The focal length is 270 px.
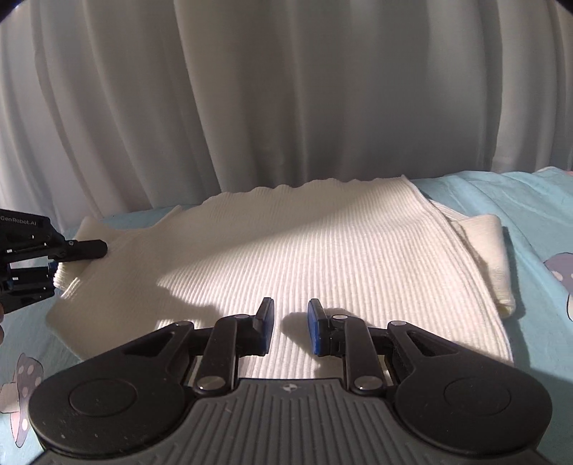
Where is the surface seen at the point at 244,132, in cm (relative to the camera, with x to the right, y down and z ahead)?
(-7.6, -18.5, 40.9)

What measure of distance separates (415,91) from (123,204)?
628 millimetres

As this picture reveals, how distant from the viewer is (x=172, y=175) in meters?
0.461

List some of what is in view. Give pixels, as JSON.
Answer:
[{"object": "cream ribbed sweater", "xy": [304, 258]}, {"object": "light blue bedsheet", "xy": [537, 215]}]

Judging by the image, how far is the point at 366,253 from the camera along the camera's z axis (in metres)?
0.206

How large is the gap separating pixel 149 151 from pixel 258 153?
21.1 cm

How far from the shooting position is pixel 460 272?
0.537 ft

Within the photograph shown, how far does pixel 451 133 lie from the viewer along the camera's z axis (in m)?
0.360

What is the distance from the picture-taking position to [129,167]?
46.3cm

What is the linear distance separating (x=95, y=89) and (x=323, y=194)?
18.98 inches

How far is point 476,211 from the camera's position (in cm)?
24.5

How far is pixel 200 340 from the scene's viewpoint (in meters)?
0.082

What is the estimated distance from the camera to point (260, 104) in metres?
0.382

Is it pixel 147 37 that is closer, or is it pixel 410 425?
pixel 410 425

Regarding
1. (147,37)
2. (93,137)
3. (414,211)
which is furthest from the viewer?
(93,137)

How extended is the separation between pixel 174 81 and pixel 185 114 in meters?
0.065

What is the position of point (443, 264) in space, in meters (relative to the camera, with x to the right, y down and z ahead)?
(0.112, 0.014, 0.174)

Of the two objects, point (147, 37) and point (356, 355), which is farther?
point (147, 37)
